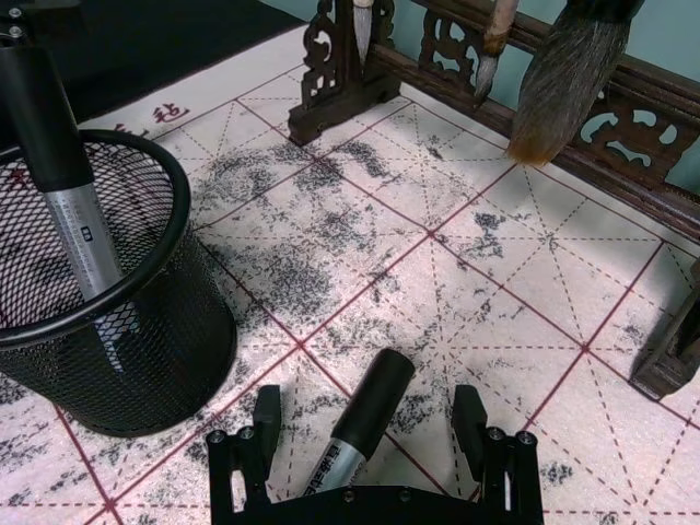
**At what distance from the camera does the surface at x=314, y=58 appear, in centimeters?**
That's 27.0cm.

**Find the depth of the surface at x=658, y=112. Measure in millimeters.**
174mm.

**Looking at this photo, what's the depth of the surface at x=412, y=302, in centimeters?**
22.6cm or so.

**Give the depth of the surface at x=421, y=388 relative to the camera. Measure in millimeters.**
Roughly 199mm from the viewpoint.

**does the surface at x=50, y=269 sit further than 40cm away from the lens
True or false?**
false

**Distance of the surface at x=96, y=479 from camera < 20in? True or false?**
true

